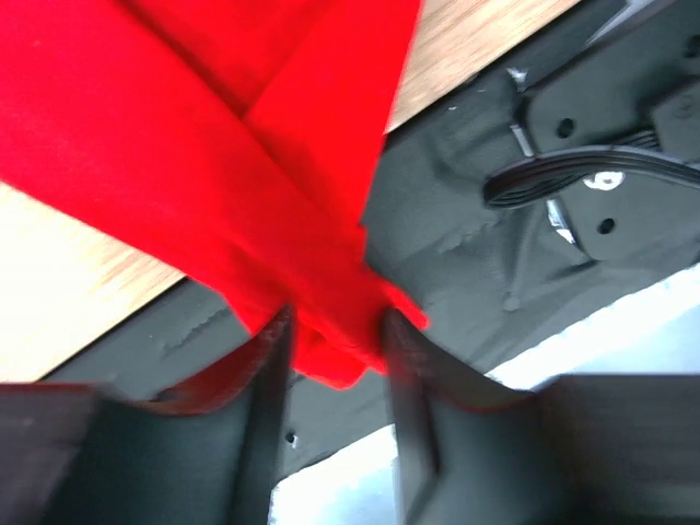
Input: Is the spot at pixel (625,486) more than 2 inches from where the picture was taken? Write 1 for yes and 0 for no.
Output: 0
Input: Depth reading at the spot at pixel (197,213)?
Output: Roughly 5.1 inches from the viewpoint.
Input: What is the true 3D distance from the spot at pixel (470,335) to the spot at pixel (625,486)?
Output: Roughly 5.9 inches in a straight line.
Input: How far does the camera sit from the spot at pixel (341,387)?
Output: About 6.6 inches.
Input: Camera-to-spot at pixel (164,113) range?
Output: Approximately 4.7 inches.
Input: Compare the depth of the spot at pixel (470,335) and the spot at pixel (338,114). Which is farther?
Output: That's the spot at pixel (470,335).
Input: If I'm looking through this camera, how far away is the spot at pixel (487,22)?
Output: Its depth is about 5.0 inches.
